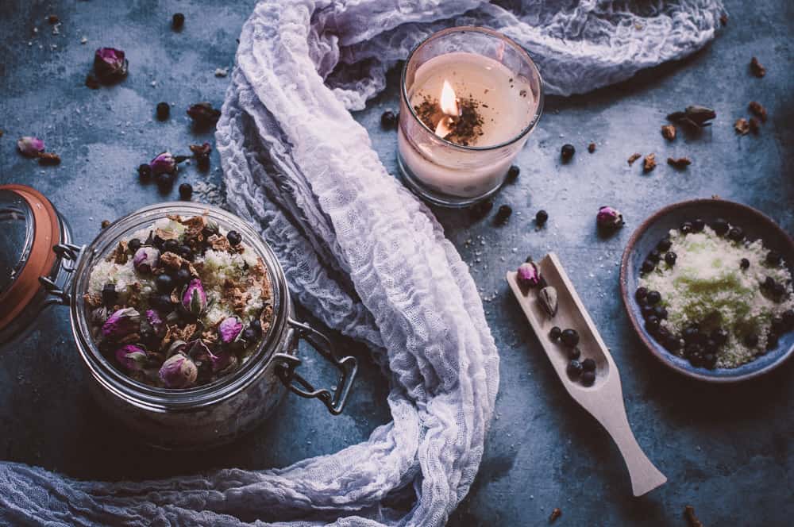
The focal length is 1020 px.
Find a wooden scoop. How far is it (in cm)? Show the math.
Pixel: (593, 350)
Opposite edges: (536, 262), (650, 488)
Size in pixels = √((650 - 536)² + (488 - 262)²) = 253 px
Real size ≈ 11.4 cm
Distance = focal length × real size / size in pixels = 1020 × 11.4 / 253 = 46.0 cm
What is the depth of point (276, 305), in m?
0.39
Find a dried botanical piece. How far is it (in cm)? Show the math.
Pixel: (693, 116)
Opposite edges: (667, 117), (716, 115)
Size in pixels = √((716 - 667)² + (117 - 115)²) = 49 px
Real size ≈ 2.4 cm
Distance = focal length × real size / size in pixels = 1020 × 2.4 / 49 = 50.0 cm
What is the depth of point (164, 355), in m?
0.38
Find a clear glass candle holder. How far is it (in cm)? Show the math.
Pixel: (484, 96)
Opposite edges: (438, 204), (491, 29)
Size in pixels = √((491 - 438)² + (204 - 29)²) = 183 px
Real size ≈ 8.2 cm
Distance = focal length × real size / size in pixels = 1020 × 8.2 / 183 = 45.7 cm
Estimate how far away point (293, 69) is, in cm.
45.6
